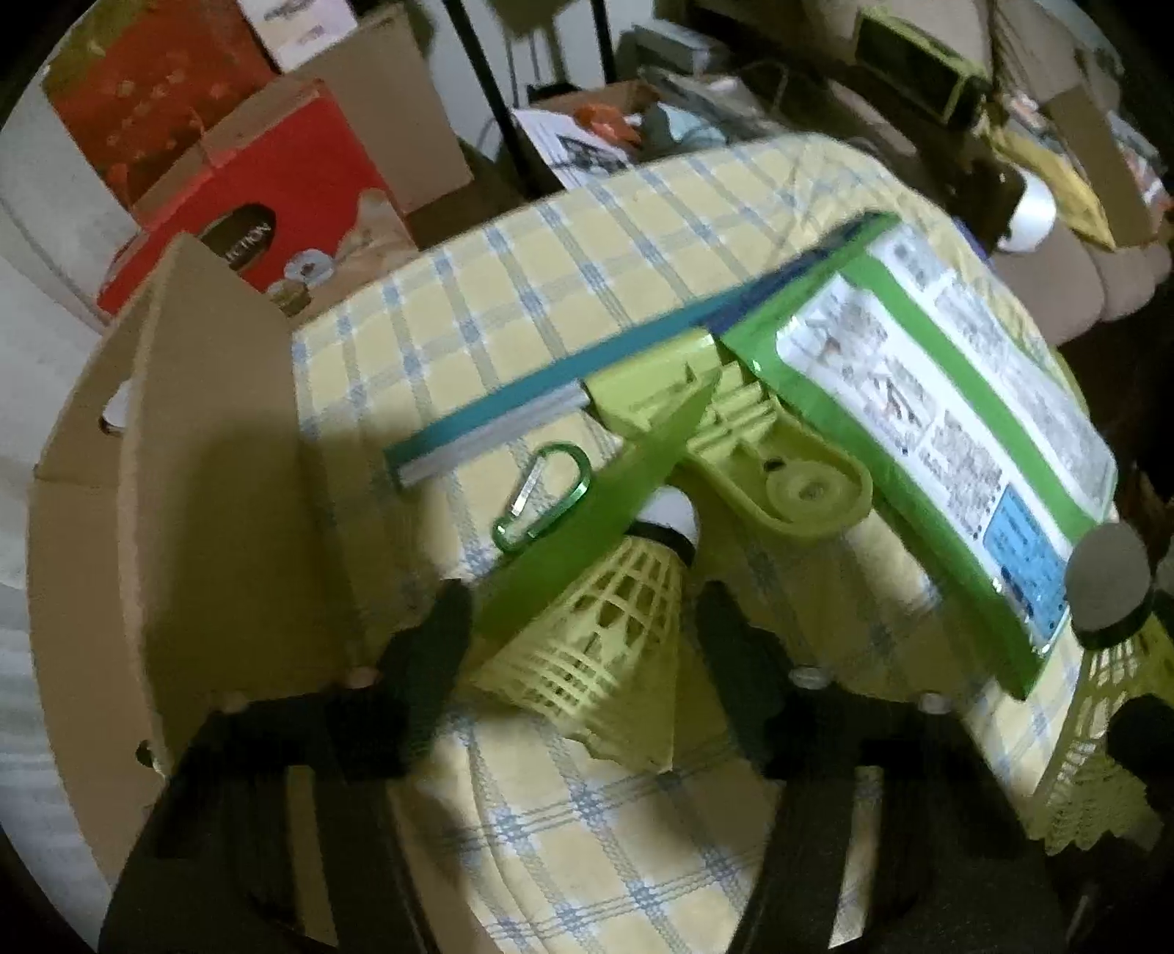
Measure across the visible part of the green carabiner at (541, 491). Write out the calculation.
Physical span ≈ 4.1 cm
Opposite edges: (493, 541), (582, 450)
Span in the image = √((582 − 493)² + (541 − 450)²) = 127 px
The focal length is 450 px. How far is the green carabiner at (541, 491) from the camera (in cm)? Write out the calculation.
Depth = focal length × physical span / span in the image = 450 × 4.1 / 127 = 14.5 cm
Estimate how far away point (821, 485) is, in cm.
11.8
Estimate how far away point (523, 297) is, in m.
0.17
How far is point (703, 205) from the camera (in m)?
0.17
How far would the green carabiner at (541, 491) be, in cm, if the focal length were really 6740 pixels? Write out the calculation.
Depth = focal length × physical span / span in the image = 6740 × 4.1 / 127 = 217.6 cm
